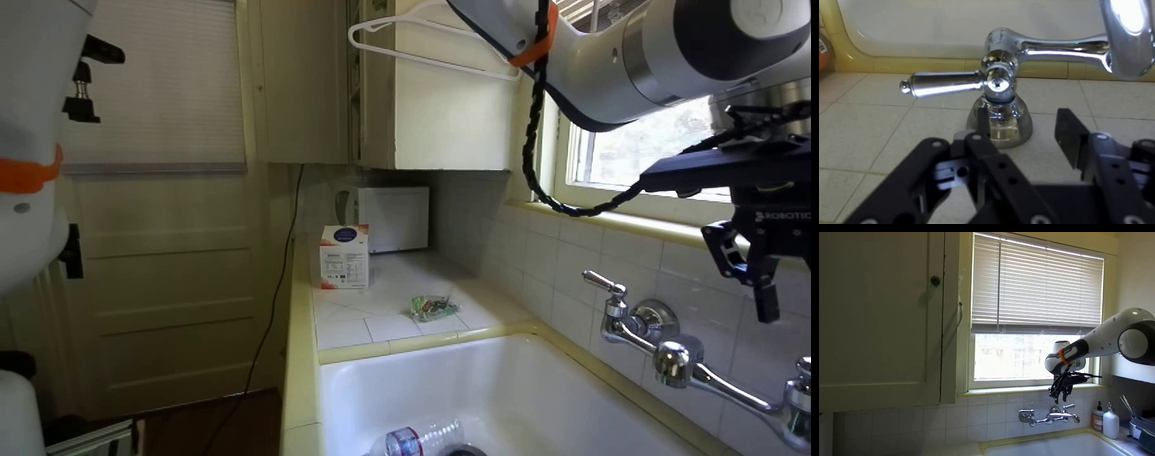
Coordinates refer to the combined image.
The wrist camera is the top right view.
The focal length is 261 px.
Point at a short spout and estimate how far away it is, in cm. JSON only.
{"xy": [1130, 25], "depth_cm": 16.0}
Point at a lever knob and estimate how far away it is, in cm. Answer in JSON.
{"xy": [947, 83], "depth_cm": 18.6}
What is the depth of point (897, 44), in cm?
42.3
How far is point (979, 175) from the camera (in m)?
0.102
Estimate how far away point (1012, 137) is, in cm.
26.2
